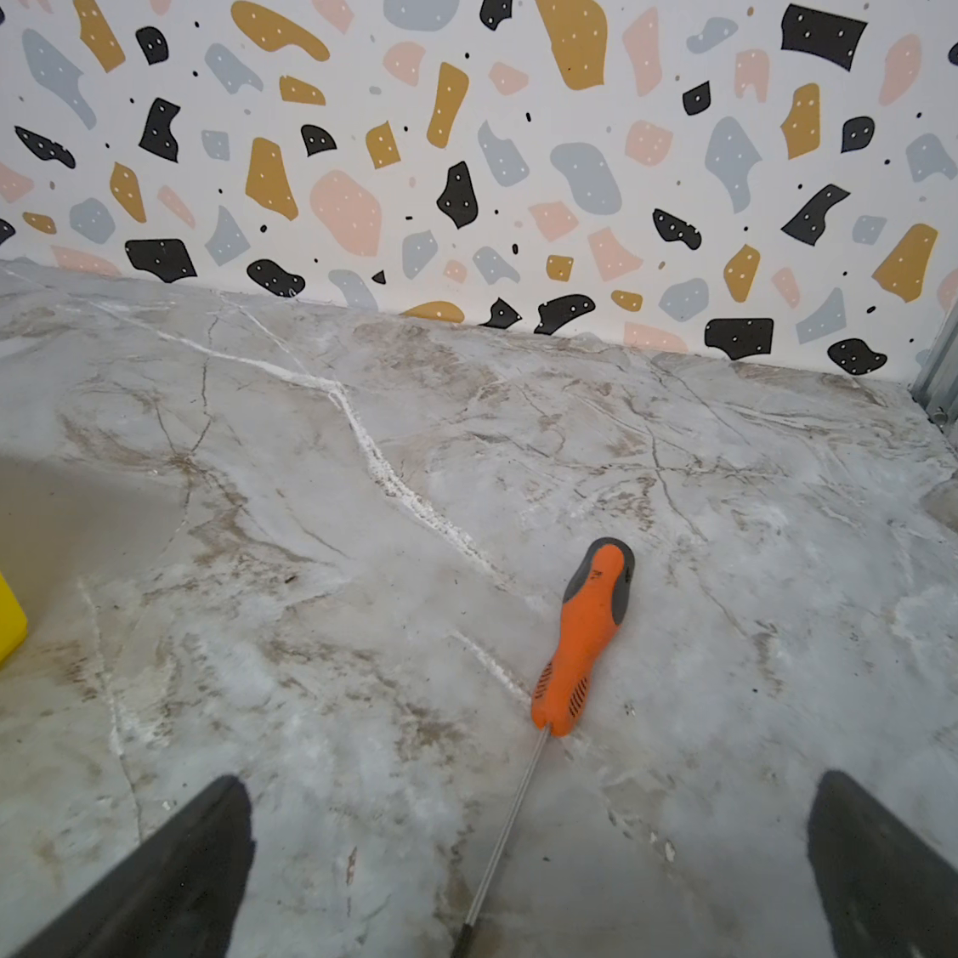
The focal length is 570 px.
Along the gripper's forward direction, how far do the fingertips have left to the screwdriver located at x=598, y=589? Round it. 12cm
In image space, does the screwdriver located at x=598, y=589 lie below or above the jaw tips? above
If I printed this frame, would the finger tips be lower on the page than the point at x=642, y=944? no
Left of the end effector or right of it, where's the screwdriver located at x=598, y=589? right
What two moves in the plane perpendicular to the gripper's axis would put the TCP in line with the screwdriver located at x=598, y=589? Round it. right: 2cm, down: 5cm
